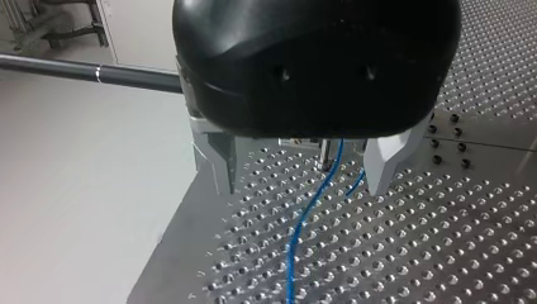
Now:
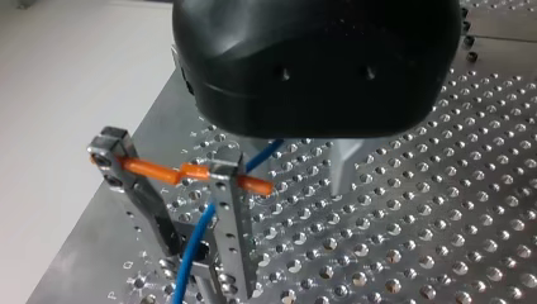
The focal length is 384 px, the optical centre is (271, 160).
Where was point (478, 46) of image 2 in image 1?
[470, 152]
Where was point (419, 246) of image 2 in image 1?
out of view
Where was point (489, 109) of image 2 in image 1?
[483, 216]
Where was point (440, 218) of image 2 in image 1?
out of view
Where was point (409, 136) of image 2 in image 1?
[415, 242]
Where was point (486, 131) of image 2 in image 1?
[483, 238]
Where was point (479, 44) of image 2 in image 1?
[471, 151]
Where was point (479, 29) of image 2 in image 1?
[469, 136]
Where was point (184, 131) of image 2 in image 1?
[210, 232]
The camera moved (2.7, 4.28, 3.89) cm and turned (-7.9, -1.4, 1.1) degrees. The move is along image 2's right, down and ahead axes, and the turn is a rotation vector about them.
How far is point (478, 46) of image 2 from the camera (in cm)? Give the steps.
Same point in image 1: (470, 152)
Lens distortion: small
Corrected for the turn = (470, 152) rotated by (7.9, 1.4, -1.1) degrees = (484, 94)
Parallax in y = 94 − 46 = 48 px
Pixels from centre = 94 − 160 = -66 px
Depth = (focal length × move down − pixels from centre × move ahead) / parallax = (384 × 4.28 − (-66) × 3.89) / 48 = (1643.52 − (-256.74)) / 48 = 1900.26 / 48 = 39.6 cm
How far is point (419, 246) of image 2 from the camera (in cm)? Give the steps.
Same point in image 1: out of view, so can't triangulate
Depth ≈ 24.8 cm
